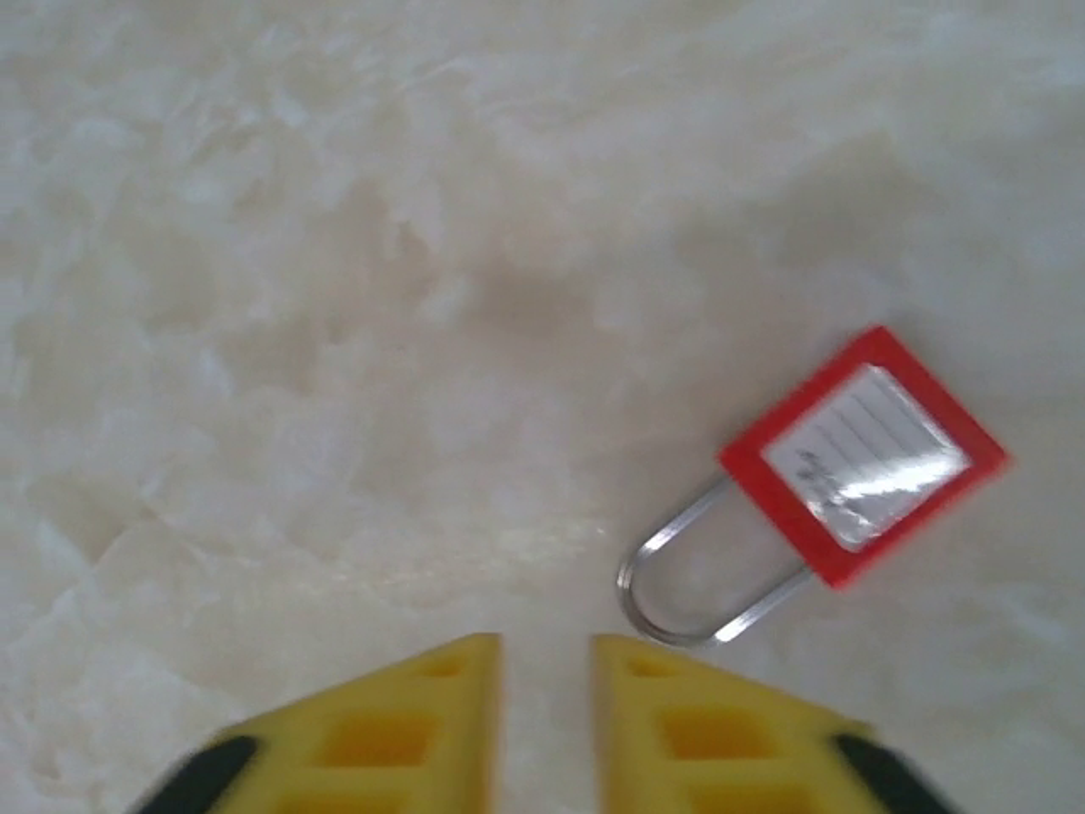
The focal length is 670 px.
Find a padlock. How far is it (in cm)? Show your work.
Pixel: (868, 450)
Edges: (736, 438), (852, 577)
Size in pixels = √((852 − 736)² + (577 − 438)²) = 181 px
Real size ≈ 3.8 cm
Depth = focal length × real size ÷ size in pixels = 670 × 3.8 ÷ 181 = 14.1 cm
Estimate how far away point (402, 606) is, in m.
0.190
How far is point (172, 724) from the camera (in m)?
0.211
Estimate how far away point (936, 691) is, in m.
0.154
